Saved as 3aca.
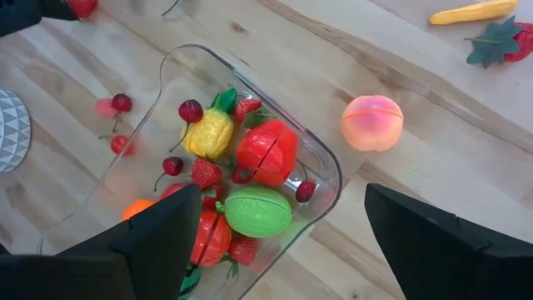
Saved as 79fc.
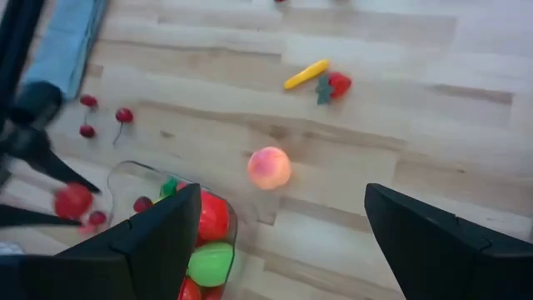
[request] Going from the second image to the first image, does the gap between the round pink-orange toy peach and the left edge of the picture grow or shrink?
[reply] grow
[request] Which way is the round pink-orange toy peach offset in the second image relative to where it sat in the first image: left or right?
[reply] left
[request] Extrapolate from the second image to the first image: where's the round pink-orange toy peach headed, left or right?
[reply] right
